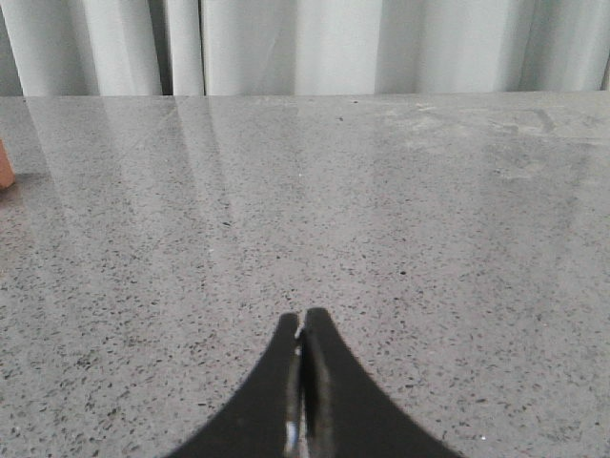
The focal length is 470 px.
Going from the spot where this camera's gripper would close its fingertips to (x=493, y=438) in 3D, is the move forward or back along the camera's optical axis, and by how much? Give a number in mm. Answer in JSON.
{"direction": "forward", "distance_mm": 58}

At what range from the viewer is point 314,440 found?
0.297ft

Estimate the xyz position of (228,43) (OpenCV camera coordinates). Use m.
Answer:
(-0.095, -0.224, 0.607)

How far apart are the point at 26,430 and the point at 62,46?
0.60m

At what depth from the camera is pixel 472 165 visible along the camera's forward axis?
15.94 inches

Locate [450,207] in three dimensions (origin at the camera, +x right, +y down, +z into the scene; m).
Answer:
(0.107, -0.007, 0.338)

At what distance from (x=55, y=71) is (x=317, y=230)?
0.53 m

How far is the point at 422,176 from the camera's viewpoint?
0.39 meters

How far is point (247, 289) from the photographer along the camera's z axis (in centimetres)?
25.7

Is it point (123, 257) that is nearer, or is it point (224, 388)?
point (224, 388)

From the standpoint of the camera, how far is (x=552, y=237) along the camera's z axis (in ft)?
0.98

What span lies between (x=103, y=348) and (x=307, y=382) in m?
0.16

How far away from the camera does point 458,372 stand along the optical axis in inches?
7.98

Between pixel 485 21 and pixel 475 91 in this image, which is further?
pixel 475 91

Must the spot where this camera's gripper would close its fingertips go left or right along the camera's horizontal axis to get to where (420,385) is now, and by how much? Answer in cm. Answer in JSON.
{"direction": "right", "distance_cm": 4.7}

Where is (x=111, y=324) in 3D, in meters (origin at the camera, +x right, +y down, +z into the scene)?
(-0.095, 0.053, 0.234)

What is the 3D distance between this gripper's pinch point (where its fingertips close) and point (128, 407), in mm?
113

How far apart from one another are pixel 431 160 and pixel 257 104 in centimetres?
26.3

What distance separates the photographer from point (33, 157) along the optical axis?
0.44 meters

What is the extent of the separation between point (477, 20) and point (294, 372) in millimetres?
617

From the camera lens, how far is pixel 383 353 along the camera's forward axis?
21.3 cm

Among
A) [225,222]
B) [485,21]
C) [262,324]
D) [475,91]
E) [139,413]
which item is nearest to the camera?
[139,413]

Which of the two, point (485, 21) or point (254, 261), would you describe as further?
point (485, 21)

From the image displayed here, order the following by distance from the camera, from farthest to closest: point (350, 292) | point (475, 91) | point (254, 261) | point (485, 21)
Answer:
point (475, 91)
point (485, 21)
point (254, 261)
point (350, 292)

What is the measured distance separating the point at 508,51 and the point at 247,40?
33.8cm

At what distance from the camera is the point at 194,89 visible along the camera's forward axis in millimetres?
639

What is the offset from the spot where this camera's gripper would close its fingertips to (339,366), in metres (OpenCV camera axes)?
(0.004, -0.005, -0.031)
